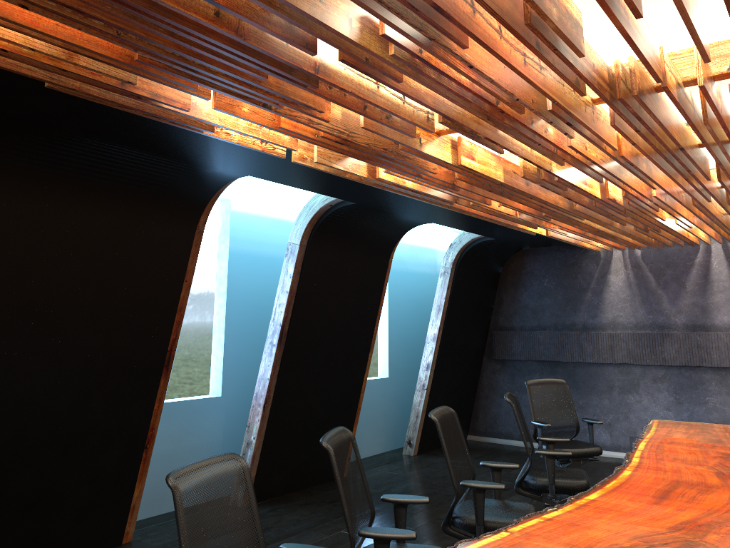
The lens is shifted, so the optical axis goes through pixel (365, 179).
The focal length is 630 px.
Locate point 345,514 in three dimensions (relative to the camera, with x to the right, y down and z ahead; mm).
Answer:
(-102, 1742, 3257)

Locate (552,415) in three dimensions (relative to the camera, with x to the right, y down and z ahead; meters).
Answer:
(2.11, 2.65, 7.03)

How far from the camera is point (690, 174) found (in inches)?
181

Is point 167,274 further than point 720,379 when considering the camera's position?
No

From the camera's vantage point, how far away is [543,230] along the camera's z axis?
25.5 feet

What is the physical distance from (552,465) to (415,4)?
4413 millimetres

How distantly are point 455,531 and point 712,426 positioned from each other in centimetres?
365

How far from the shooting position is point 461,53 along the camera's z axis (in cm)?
261

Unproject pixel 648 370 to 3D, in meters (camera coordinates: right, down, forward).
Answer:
(4.02, 2.70, 8.87)

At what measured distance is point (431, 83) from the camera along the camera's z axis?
294 centimetres

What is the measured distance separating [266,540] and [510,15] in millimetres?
5047

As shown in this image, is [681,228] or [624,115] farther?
[681,228]

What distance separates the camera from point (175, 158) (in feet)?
15.4

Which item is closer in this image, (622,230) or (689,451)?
(689,451)

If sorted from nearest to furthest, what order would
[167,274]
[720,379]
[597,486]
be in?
[597,486]
[167,274]
[720,379]

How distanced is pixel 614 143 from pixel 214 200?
3.35 metres

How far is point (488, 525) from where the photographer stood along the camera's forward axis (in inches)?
161

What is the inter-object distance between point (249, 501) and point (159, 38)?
214 centimetres

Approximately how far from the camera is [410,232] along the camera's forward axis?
10.6m

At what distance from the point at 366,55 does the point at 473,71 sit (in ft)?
1.73

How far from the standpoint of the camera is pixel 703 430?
244 inches

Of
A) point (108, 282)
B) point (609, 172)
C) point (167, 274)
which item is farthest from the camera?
point (167, 274)

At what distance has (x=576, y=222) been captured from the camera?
6876 millimetres
